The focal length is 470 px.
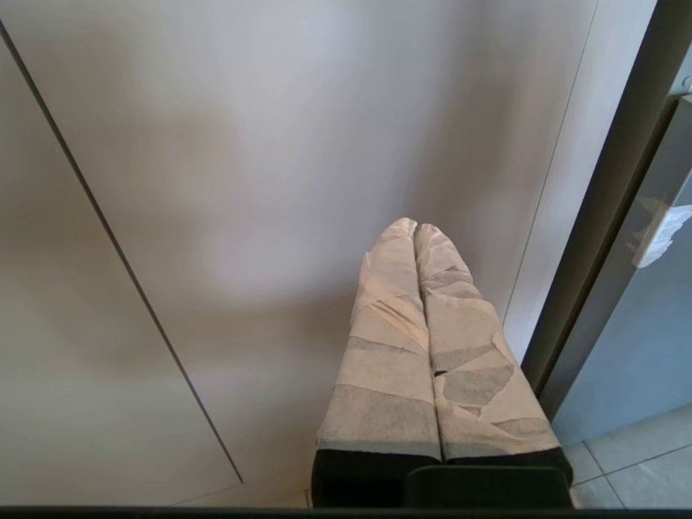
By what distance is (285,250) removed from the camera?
0.525m

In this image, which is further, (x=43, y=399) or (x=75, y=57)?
(x=43, y=399)

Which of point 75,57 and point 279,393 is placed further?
point 279,393

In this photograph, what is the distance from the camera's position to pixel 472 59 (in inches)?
16.45

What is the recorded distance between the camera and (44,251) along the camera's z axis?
0.455m

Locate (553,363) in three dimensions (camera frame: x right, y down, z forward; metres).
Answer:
(0.376, 0.189, 0.823)

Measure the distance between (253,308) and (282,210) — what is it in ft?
0.502

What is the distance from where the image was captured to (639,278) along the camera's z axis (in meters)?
0.583

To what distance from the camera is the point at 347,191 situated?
0.486 meters

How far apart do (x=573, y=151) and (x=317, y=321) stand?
378 millimetres

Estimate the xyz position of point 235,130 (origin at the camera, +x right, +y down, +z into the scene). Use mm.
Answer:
(-96, -112, 413)

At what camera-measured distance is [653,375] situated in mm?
844

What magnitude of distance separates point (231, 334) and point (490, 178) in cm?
37.0

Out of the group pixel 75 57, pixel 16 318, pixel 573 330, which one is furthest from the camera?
pixel 573 330

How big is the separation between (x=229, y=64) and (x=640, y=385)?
913mm

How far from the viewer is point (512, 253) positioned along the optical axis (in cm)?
62.2

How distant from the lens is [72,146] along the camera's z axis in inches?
15.31

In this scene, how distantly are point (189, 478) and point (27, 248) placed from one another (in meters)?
0.613

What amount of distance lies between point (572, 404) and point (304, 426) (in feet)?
1.618

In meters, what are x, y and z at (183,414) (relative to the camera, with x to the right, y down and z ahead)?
(-0.247, 0.235, 0.718)

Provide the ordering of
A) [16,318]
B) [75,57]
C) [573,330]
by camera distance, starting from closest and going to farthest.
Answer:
1. [75,57]
2. [16,318]
3. [573,330]

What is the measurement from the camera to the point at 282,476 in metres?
0.985
